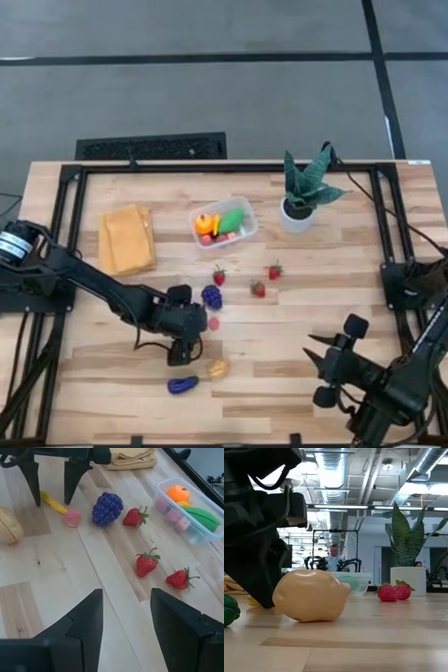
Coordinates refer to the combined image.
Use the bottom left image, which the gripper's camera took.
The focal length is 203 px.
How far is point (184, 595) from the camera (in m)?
0.340
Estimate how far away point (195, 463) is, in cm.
316.9
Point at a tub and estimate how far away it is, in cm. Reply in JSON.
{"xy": [195, 511], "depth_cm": 43.3}
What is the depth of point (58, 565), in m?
0.291
